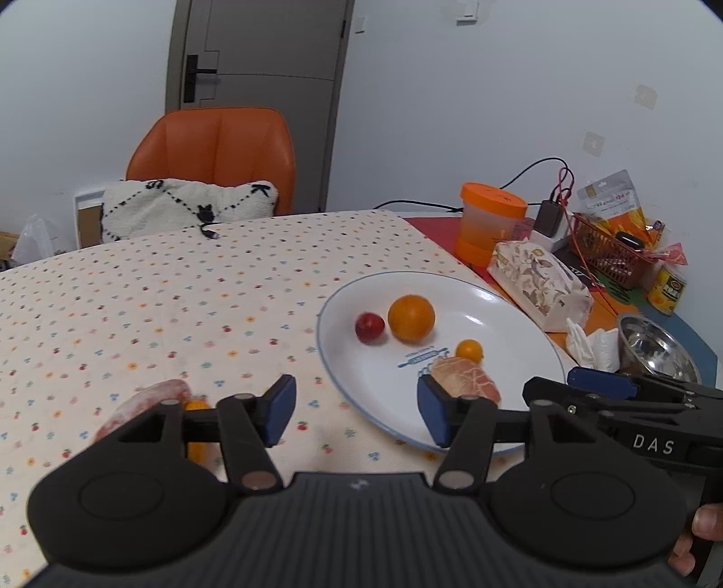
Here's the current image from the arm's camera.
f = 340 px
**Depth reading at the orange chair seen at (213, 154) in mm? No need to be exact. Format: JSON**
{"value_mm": 796}

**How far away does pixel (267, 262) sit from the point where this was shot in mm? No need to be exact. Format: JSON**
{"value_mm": 393}

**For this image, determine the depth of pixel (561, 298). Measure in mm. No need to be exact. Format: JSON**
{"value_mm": 329}

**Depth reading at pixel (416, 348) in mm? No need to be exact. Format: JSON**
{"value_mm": 293}

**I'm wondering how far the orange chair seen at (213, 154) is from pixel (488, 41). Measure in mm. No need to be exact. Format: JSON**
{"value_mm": 903}

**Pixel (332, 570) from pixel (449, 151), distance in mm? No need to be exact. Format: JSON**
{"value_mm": 1189}

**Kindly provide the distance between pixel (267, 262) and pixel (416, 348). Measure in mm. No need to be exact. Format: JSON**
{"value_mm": 209}

